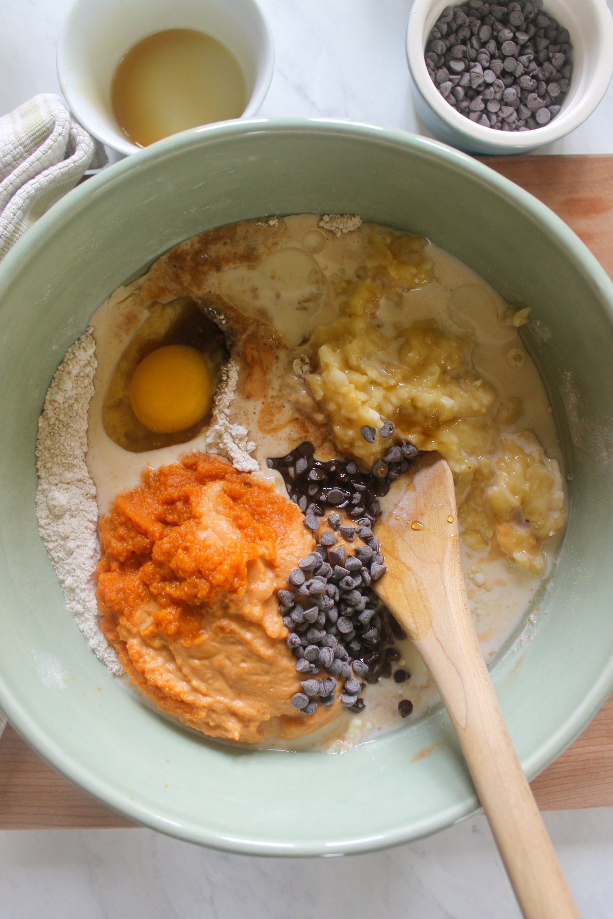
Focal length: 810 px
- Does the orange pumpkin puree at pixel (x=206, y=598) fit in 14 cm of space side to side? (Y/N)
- Y
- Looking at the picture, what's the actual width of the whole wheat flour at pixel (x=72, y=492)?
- Edge to edge, the whole wheat flour at pixel (x=72, y=492) spans 2.4 cm.
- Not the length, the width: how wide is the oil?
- The span of the oil from edge to edge is 5.8 cm.
